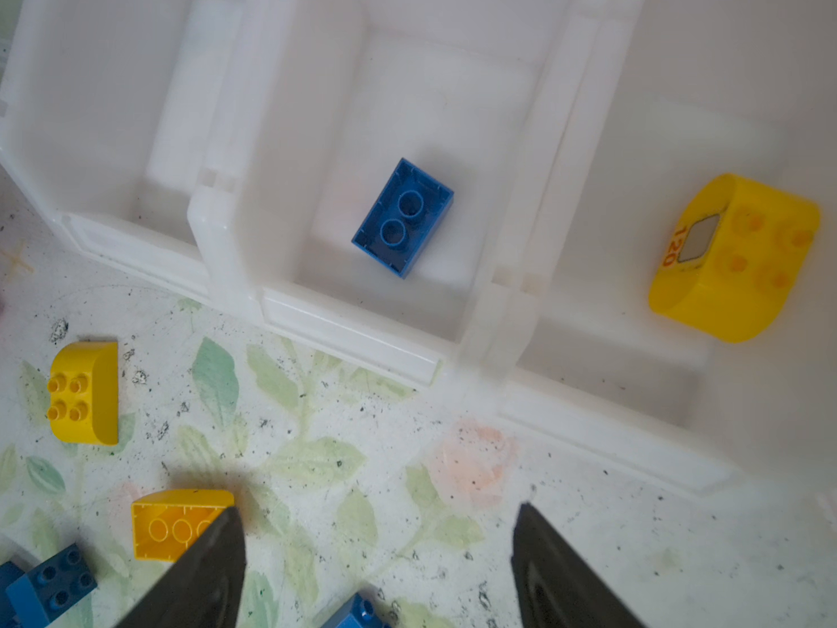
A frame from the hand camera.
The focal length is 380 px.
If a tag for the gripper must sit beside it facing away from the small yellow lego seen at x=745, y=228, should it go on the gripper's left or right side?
left
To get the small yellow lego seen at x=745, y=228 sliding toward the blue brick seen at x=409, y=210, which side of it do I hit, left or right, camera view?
right
